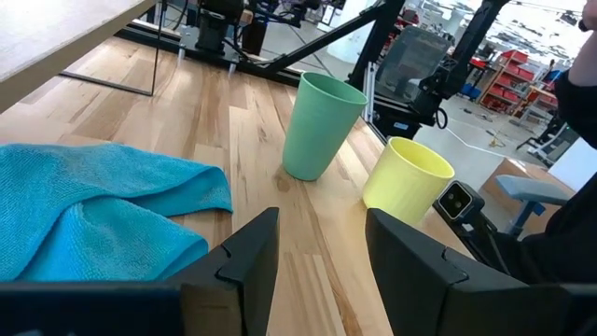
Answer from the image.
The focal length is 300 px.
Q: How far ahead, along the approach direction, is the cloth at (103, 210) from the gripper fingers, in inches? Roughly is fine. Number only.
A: 4
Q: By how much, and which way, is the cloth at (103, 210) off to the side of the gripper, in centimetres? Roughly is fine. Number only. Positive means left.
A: 15
